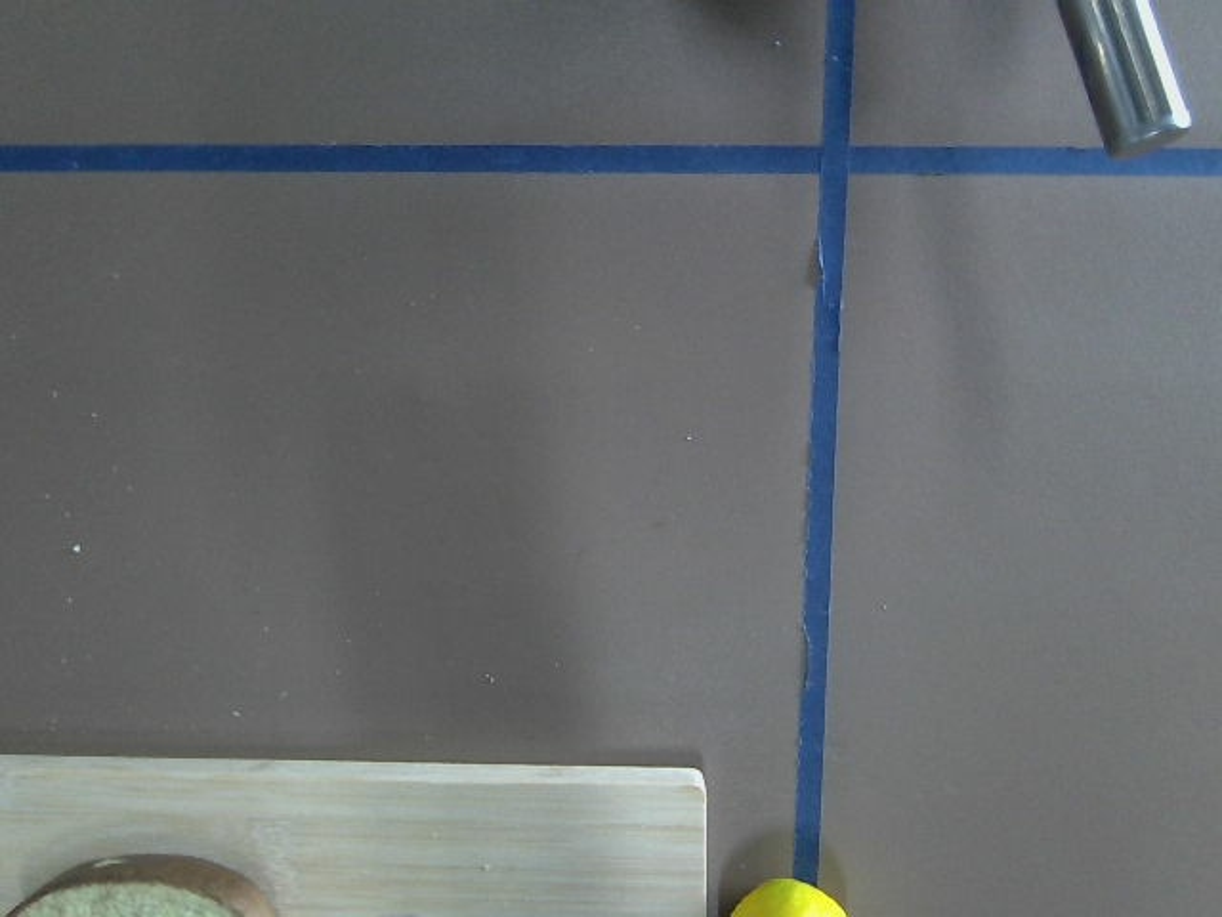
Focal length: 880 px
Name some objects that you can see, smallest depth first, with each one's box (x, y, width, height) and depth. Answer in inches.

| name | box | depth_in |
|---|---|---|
| metal cylinder | [1058, 0, 133, 157] | 8.5 |
| wooden cutting board | [0, 757, 706, 160] | 13.9 |

